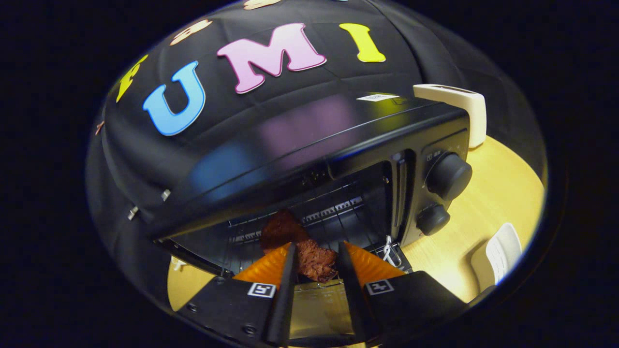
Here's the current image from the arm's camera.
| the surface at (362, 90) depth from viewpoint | 512 mm |
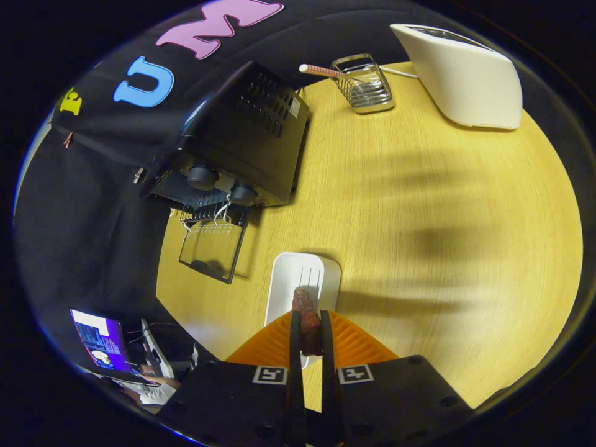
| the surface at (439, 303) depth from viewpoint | 153 mm |
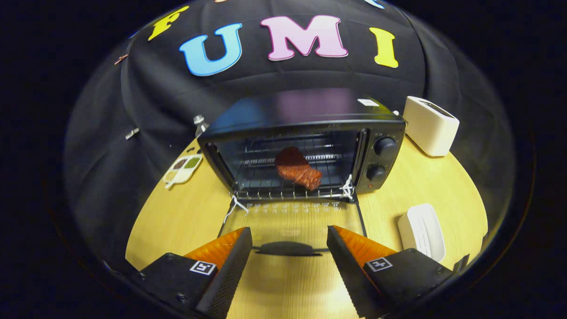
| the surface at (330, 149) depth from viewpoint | 363 mm |
